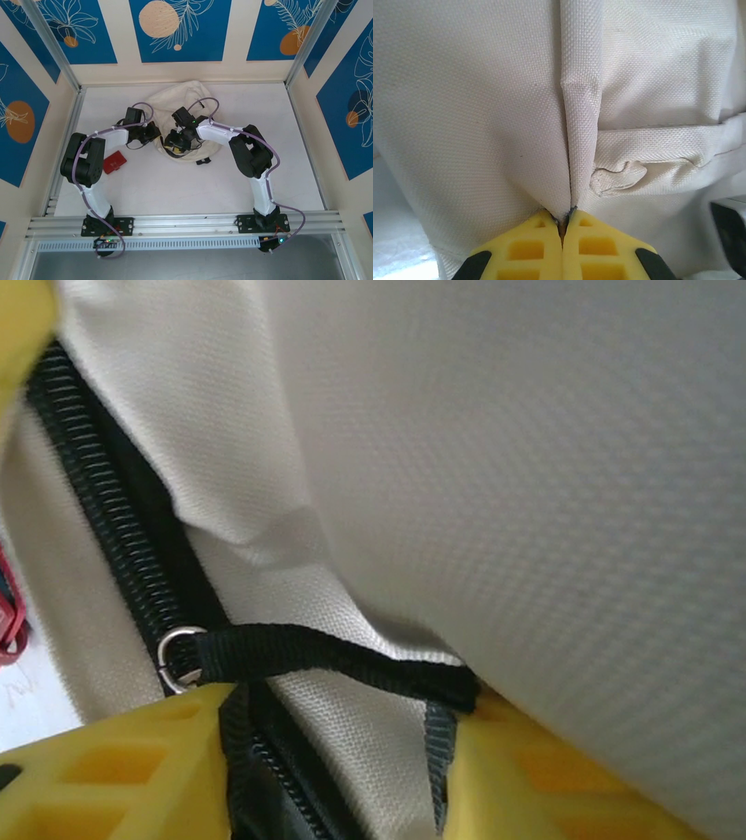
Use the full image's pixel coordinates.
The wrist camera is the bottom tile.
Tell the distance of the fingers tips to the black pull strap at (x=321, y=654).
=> roughly 1.0 centimetres
